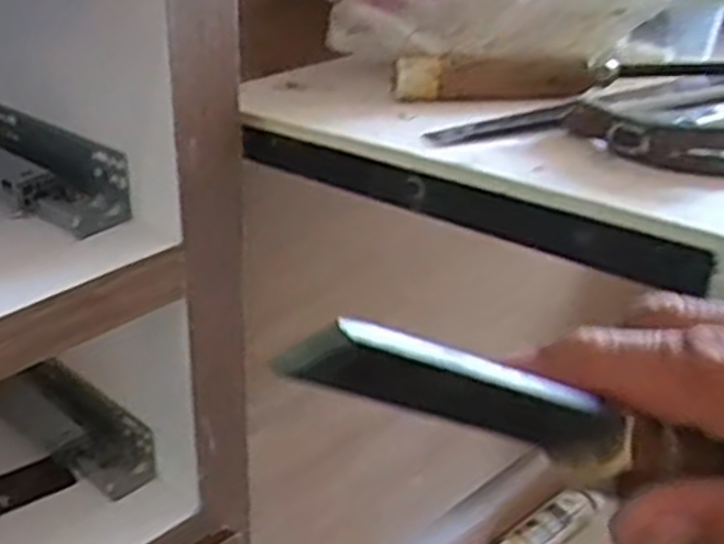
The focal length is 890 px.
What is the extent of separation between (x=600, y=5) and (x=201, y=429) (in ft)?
1.270

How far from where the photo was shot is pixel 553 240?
0.456 m

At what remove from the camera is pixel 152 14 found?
18.93 inches

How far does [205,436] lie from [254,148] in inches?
7.95

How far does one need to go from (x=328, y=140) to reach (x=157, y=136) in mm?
102

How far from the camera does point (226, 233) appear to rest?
21.91 inches

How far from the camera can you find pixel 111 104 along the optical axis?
0.539 metres

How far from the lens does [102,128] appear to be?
555 millimetres

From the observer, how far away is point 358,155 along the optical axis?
0.523m

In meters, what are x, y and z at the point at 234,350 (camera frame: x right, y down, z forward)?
(-0.089, 0.053, 0.595)

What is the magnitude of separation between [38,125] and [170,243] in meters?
0.158

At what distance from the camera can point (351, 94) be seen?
1.993 ft

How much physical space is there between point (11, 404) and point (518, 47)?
1.562ft

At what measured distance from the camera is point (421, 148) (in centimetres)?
50.5

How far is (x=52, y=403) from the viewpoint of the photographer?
704mm

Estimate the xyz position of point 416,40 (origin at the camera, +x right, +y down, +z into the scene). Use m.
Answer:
(0.028, -0.148, 0.594)

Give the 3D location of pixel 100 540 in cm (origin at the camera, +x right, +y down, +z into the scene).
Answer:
(-19.0, 19.4, 61.3)
